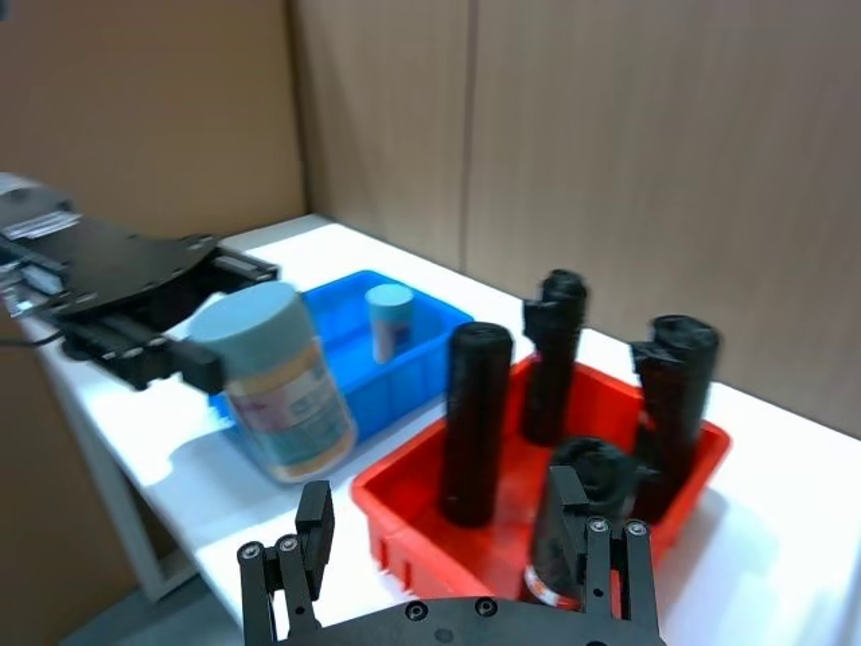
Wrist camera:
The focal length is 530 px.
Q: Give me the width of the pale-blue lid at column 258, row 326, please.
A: 4 centimeters
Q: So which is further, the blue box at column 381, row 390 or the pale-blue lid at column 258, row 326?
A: the blue box
